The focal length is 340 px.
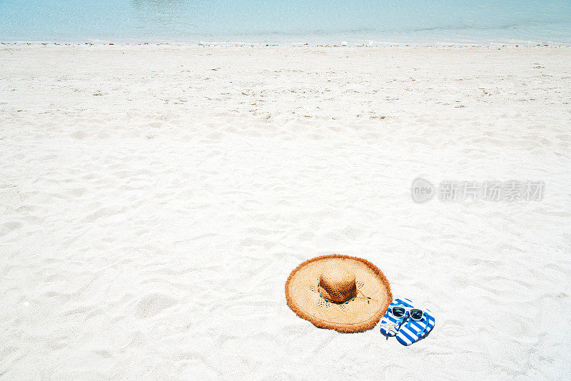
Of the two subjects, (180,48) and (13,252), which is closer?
(13,252)

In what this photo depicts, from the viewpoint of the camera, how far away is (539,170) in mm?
4625

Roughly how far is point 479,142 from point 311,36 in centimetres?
1479

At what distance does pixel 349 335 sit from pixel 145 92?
719 cm

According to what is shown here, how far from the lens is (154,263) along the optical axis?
10.5 ft

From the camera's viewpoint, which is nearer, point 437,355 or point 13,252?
point 437,355

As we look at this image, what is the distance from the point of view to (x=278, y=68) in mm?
10086

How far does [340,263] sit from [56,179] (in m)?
3.88

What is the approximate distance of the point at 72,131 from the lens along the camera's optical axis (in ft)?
19.1

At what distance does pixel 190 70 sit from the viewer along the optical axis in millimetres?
9781

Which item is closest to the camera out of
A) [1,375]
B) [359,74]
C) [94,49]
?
[1,375]

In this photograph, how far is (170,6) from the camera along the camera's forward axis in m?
26.7

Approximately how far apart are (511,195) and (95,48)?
1532cm

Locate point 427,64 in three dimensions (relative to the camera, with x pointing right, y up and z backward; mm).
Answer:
(4324, 3826, -10375)

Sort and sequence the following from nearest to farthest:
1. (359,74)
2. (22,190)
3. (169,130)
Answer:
(22,190) → (169,130) → (359,74)

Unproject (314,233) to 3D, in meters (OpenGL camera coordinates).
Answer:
(0.30, -0.45, -3.56)

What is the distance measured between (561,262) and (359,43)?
47.9 ft

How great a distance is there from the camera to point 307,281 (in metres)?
2.93

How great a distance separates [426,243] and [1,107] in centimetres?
817

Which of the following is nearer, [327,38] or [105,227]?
[105,227]

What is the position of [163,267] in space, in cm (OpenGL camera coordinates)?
(-113, -71, -317)

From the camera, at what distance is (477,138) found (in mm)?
5469

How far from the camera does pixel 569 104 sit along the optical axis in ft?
21.6
